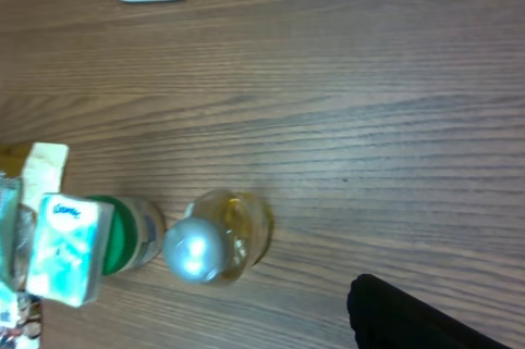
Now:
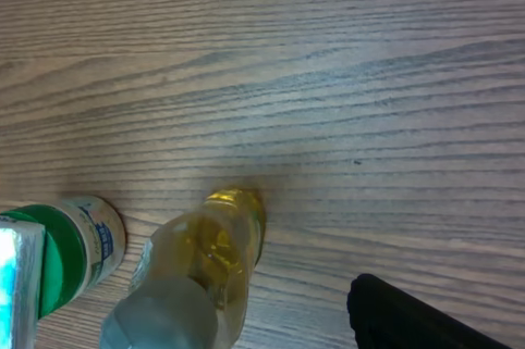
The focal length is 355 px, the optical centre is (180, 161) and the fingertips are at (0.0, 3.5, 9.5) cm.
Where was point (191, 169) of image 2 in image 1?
[218, 180]
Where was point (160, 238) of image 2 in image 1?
[196, 201]
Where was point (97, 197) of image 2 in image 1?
[144, 199]
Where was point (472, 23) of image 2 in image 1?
[428, 82]
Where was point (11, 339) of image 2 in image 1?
[87, 280]
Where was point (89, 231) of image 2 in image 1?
[141, 218]
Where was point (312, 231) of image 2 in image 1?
[309, 231]
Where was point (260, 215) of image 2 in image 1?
[269, 217]
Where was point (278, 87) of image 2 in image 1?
[287, 122]
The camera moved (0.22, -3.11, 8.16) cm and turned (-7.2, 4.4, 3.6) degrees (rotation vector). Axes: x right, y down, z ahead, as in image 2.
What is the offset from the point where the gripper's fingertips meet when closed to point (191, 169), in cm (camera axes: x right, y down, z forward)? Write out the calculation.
In image 1: (218, 180)
Lens distortion: small
Corrected for the turn = (218, 180) rotated by (7.2, -4.4, -3.6) degrees = (190, 134)
Disparity in y = 134 − 169 = -35 px
Pixels from centre = 134 − 161 = -27 px
Depth = (focal length × move down − pixels from centre × move ahead) / disparity = (355 × (-3.11) − (-27) × 8.16) / (-35) = (-1104.05 − (-220.32)) / (-35) = -883.73 / (-35) = 25.2 cm
Right of the camera = (x − centre x) × depth / focal length = (191 − 180) × 25.2 / 355 = 0.8 cm
Down from the camera = (y − centre y) × depth / focal length = (169 − 161) × 25.2 / 355 = 0.6 cm
From the fingertips = (right, down, depth) − fingertips = (0.8, 0.6, 25.2) − (0.0, 3.5, 9.5) = (0.8, -2.9, 15.7) cm
Between the fingers? no
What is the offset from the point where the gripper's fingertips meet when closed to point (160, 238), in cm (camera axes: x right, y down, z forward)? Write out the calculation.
In image 1: (196, 201)
Lens distortion: small
Corrected for the turn = (196, 201) rotated by (7.2, -4.4, -3.6) degrees = (170, 156)
Disparity in y = 156 − 238 = -82 px
Pixels from centre = 156 − 161 = -5 px
Depth = (focal length × move down − pixels from centre × move ahead) / disparity = (355 × (-3.11) − (-5) × 8.16) / (-82) = (-1104.05 − (-40.8)) / (-82) = -1063.25 / (-82) = 13.0 cm
Right of the camera = (x − centre x) × depth / focal length = (160 − 180) × 13.0 / 355 = -0.7 cm
Down from the camera = (y − centre y) × depth / focal length = (238 − 161) × 13.0 / 355 = 2.8 cm
From the fingertips = (right, down, depth) − fingertips = (-0.7, 2.8, 13.0) − (0.0, 3.5, 9.5) = (-0.7, -0.7, 3.5) cm
Between the fingers? no
